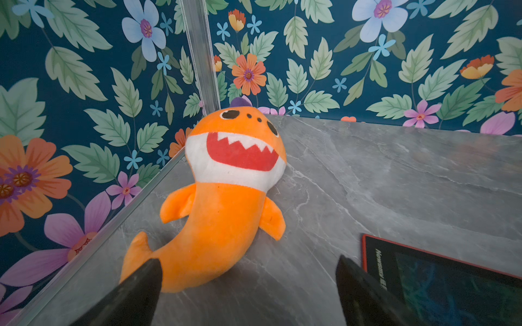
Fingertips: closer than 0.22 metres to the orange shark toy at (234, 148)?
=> yes
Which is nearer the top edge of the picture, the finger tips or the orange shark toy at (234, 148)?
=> the orange shark toy at (234, 148)
